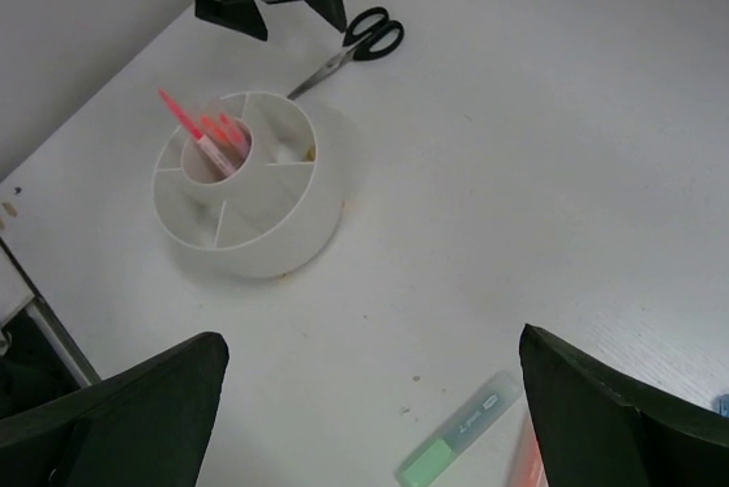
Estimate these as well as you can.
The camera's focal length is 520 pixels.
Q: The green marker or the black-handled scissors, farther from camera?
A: the black-handled scissors
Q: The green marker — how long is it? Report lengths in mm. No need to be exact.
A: 118 millimetres
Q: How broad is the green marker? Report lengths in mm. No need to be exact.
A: 26 millimetres
